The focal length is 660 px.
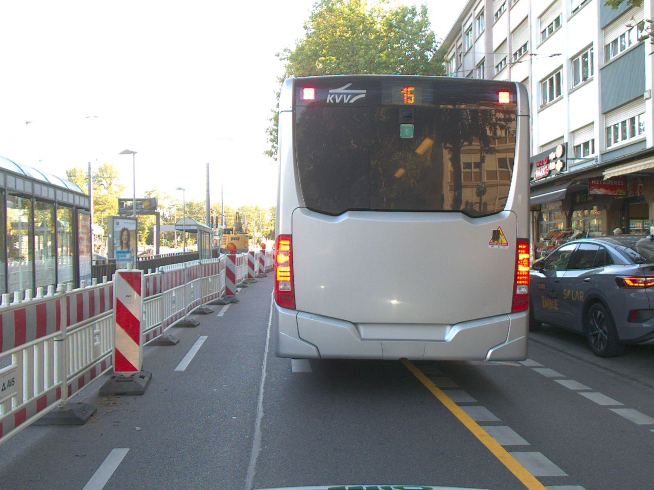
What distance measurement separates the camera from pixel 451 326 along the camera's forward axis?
631 centimetres

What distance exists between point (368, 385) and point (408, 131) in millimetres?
2393

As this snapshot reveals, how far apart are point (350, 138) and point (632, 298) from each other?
4.52 meters

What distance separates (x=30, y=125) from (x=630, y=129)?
2003 cm

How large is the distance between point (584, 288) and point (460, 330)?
13.3 ft

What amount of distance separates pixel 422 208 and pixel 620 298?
3.86 m

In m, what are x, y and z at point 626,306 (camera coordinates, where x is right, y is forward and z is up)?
(3.88, 8.46, -0.76)

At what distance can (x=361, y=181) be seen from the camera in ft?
20.5

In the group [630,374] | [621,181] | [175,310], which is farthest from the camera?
[621,181]

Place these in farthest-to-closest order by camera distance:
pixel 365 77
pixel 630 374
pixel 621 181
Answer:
pixel 621 181 → pixel 630 374 → pixel 365 77

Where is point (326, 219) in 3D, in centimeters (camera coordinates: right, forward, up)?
(0, 627, 24)

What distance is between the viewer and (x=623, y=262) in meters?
8.79

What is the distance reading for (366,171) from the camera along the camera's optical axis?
247 inches

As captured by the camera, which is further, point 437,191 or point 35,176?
point 35,176

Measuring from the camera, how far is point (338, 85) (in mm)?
6329

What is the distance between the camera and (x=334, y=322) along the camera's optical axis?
626cm

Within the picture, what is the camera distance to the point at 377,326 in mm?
6313

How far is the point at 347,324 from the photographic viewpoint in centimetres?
628

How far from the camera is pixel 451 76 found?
636 centimetres

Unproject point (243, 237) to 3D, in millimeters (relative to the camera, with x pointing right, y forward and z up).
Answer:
(-8024, 63270, 676)

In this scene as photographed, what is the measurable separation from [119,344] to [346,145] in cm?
308

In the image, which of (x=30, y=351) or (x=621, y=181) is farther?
(x=621, y=181)
